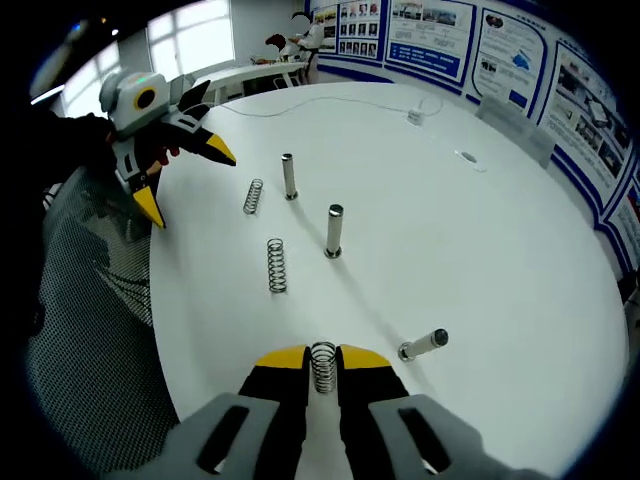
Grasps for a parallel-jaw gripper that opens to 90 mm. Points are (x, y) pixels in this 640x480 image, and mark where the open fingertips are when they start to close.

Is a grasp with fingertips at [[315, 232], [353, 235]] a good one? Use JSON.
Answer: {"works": true}

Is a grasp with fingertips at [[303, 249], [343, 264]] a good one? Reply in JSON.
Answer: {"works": false, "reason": "misses"}

